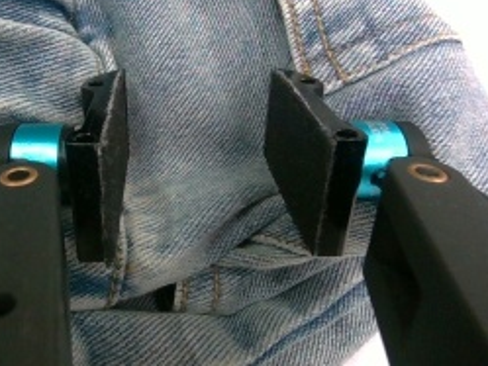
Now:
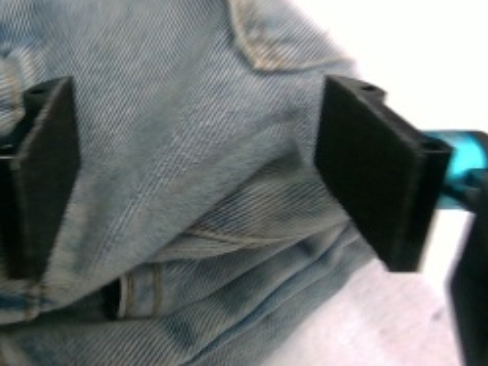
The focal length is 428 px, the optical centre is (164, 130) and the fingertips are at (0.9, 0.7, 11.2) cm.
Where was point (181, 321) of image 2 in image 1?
[241, 320]
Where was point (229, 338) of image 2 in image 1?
[295, 340]
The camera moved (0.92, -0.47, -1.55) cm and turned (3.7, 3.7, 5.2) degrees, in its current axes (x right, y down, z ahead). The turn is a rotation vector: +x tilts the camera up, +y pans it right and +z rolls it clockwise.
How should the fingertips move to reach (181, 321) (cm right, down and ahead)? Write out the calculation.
In image 1: (241, 320)
Lens distortion: small
Corrected for the turn = (241, 320) rotated by (-3.7, -3.7, -5.2) degrees = (233, 345)
Shift in x = 233 - 181 = 52 px
Pixels from centre = 233 - 164 = 69 px
Depth = (focal length * move right - pixels from centre * move ahead) / shift = (428 * 0.92 - 69 * (-1.55)) / 52 = (393.76 - (-106.95)) / 52 = 500.71 / 52 = 9.6 cm
Right of the camera = (x - centre x) * depth / focal length = (181 - 164) * 9.6 / 428 = 0.4 cm
Down from the camera = (y - centre y) * depth / focal length = (321 - 130) * 9.6 / 428 = 4.3 cm
From the fingertips = (right, down, depth) - fingertips = (0.4, 4.3, 9.6) - (0.9, 0.7, 11.2) = (-0.5, 3.6, -1.6) cm
If I closed now, would that point be between the fingertips? no
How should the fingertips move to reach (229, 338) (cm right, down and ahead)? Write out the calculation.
In image 1: (295, 340)
Lens distortion: small
Corrected for the turn = (295, 340) rotated by (-3.7, -3.7, -5.2) degrees = (289, 359)
Shift in x = 289 - 229 = 60 px
Pixels from centre = 289 - 164 = 125 px
Depth = (focal length * move right - pixels from centre * move ahead) / shift = (428 * 0.92 - 125 * (-1.55)) / 60 = (393.76 - (-193.75)) / 60 = 587.51 / 60 = 9.8 cm
Right of the camera = (x - centre x) * depth / focal length = (229 - 164) * 9.8 / 428 = 1.5 cm
Down from the camera = (y - centre y) * depth / focal length = (338 - 130) * 9.8 / 428 = 4.8 cm
From the fingertips = (right, down, depth) - fingertips = (1.5, 4.8, 9.8) - (0.9, 0.7, 11.2) = (0.6, 4.1, -1.4) cm
If I closed now, would that point be between the fingertips? no
